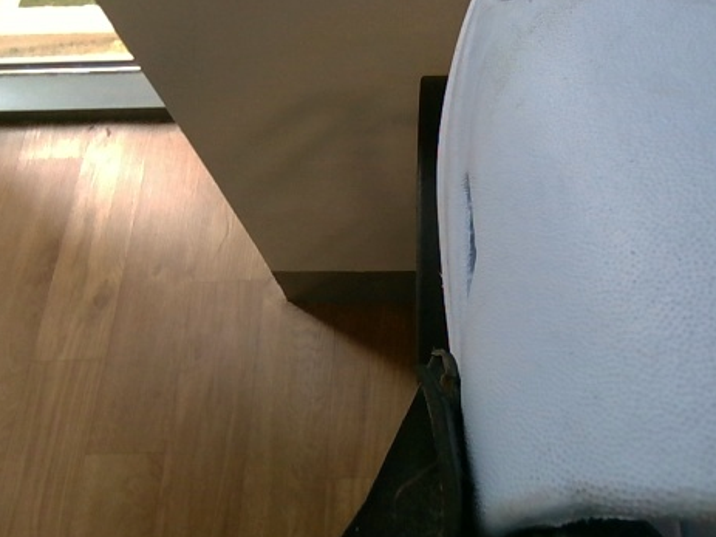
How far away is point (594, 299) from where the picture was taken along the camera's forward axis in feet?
0.208

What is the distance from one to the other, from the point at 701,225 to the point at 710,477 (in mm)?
24

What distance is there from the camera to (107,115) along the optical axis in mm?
984

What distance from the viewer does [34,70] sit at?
3.318 feet

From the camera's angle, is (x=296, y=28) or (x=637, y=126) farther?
(x=296, y=28)

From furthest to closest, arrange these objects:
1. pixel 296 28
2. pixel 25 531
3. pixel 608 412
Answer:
pixel 25 531 → pixel 296 28 → pixel 608 412

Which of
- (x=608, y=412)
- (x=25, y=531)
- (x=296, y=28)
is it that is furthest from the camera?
(x=25, y=531)

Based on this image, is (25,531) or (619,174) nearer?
(619,174)

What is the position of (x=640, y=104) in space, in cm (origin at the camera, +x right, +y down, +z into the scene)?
(3.2, -1.9, 6.7)

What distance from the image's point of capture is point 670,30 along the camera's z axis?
7.0 centimetres

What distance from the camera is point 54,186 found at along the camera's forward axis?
0.961 meters

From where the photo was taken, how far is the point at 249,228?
24.94 inches

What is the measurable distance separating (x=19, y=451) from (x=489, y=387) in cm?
88.6

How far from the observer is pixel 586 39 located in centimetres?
7.6

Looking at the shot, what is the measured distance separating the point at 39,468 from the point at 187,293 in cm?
27.5

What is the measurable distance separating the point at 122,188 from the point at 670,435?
3.194 feet

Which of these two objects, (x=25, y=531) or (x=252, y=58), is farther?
(x=25, y=531)

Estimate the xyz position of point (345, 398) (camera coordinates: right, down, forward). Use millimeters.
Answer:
(-14, 163, 790)

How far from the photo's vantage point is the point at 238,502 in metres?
0.763

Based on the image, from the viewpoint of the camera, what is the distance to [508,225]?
7.5 cm

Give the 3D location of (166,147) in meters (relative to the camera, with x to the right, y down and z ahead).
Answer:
(-0.291, -0.185, 0.960)

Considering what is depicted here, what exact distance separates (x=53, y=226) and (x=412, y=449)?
977mm

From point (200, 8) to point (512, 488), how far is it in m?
0.355
